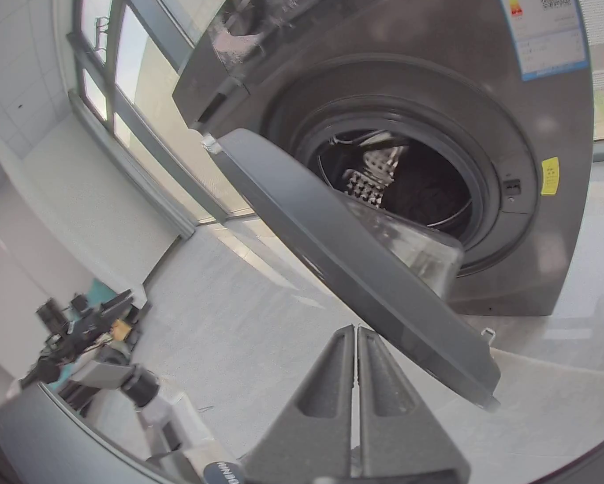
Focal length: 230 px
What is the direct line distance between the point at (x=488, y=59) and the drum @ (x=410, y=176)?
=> 34.7 cm
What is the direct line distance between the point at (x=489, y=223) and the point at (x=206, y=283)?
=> 193.1 cm
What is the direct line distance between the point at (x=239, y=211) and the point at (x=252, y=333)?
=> 157.0 cm
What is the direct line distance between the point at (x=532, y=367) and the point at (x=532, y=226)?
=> 40.6 cm
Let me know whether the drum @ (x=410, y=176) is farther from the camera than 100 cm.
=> no
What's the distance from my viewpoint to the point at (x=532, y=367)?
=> 33.5 cm
